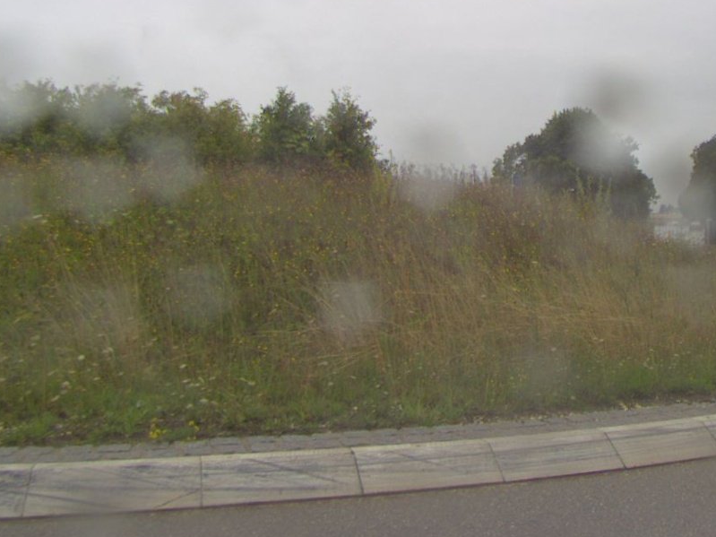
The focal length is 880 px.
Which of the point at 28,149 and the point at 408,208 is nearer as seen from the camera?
the point at 28,149

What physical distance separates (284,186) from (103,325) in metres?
4.28

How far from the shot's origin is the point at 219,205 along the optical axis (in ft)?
32.4

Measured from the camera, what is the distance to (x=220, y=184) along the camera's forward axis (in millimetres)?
10821

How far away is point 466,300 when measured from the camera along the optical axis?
26.0 ft

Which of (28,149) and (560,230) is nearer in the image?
(28,149)

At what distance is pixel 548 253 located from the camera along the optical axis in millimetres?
10588

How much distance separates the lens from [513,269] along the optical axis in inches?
368

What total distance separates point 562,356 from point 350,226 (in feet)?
11.8

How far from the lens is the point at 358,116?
1619 centimetres

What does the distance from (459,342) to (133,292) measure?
277cm

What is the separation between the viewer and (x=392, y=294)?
7751 mm

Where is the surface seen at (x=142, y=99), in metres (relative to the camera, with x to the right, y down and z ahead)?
(-3.93, -2.99, 16.38)

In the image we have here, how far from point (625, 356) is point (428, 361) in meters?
1.52

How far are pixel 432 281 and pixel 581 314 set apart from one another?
160cm

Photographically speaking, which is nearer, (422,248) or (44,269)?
(44,269)

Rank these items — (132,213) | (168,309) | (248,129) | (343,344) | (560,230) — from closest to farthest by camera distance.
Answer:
1. (343,344)
2. (168,309)
3. (132,213)
4. (560,230)
5. (248,129)

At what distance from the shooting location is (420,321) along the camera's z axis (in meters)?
7.93

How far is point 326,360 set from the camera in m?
6.75

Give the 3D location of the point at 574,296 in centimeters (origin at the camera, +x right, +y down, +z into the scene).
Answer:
(194, 24, 778)

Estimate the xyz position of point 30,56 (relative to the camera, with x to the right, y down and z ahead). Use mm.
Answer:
(-2276, -1419, 6281)

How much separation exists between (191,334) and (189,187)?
12.3ft

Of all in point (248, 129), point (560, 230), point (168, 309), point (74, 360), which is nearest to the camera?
point (74, 360)
